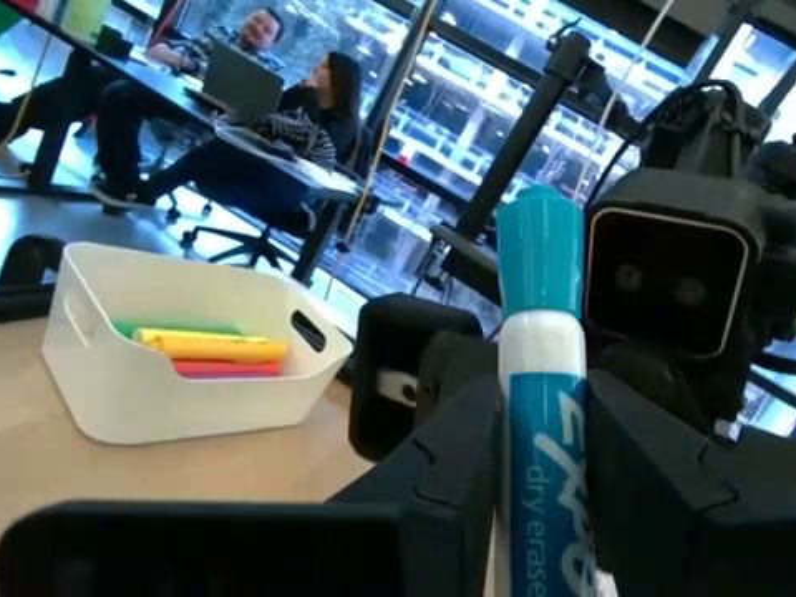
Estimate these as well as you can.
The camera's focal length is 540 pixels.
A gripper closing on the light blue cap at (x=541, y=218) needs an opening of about 0.016 m.
